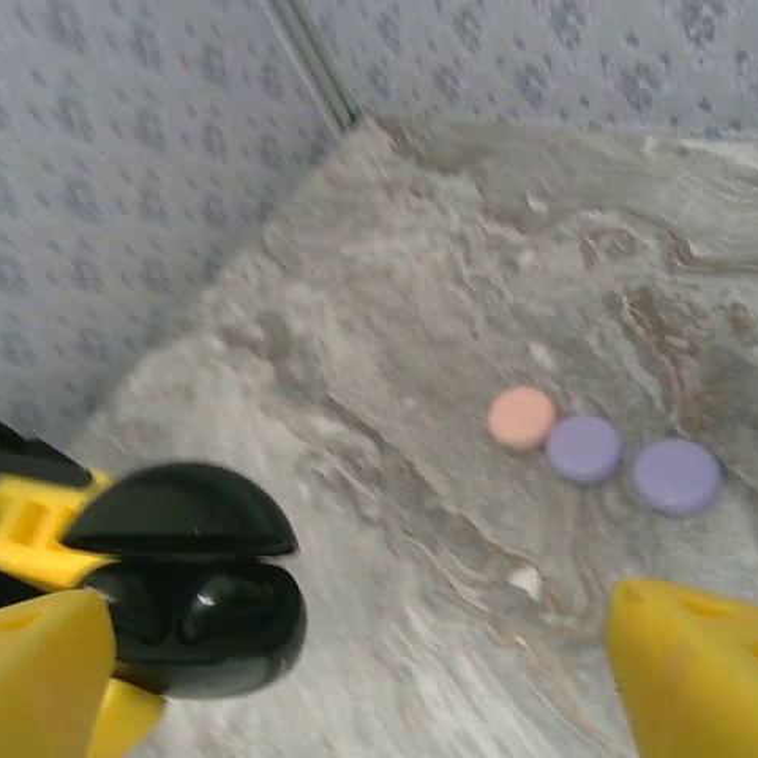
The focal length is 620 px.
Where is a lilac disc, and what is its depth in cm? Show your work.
Position in the image: (586, 442)
Opposite edges: (547, 450), (621, 450)
Size in pixels = 621 - 547 = 74 px
Actual size ≈ 4.7 cm
Distance = focal length * actual size / size in pixels = 620 * 4.7 / 74 = 39.4 cm
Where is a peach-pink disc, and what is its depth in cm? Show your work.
Position in the image: (523, 411)
Opposite edges: (488, 418), (555, 418)
Size in pixels = 555 - 488 = 67 px
Actual size ≈ 4.7 cm
Distance = focal length * actual size / size in pixels = 620 * 4.7 / 67 = 43.5 cm
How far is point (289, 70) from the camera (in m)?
0.820
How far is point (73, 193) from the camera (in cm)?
69.1
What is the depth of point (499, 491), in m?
0.441
